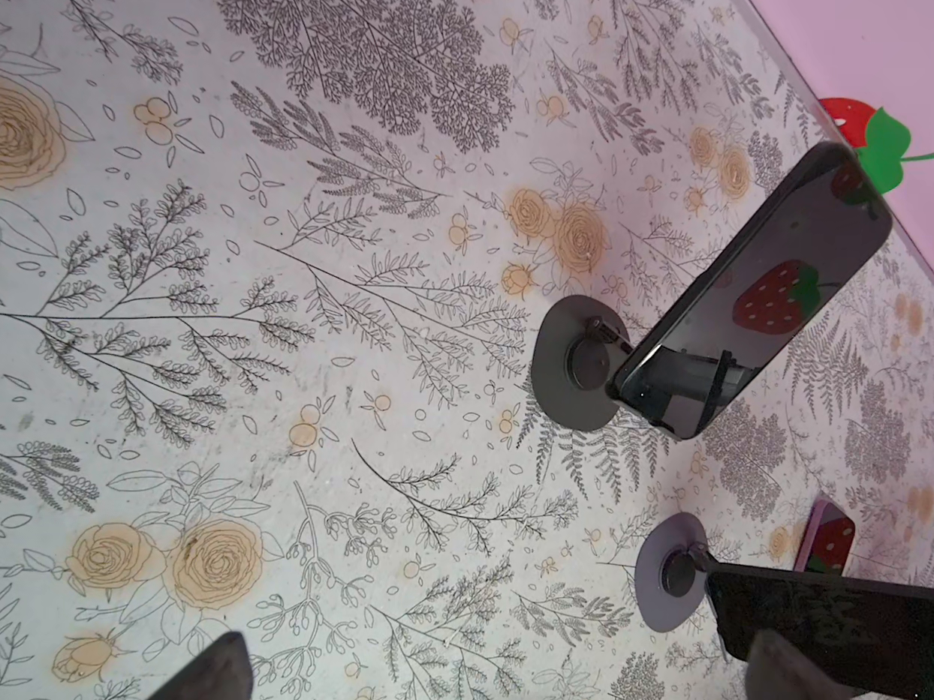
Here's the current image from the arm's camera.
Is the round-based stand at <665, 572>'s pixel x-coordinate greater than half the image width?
Yes
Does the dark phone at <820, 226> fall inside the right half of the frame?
Yes
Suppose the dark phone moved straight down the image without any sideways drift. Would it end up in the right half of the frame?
Yes
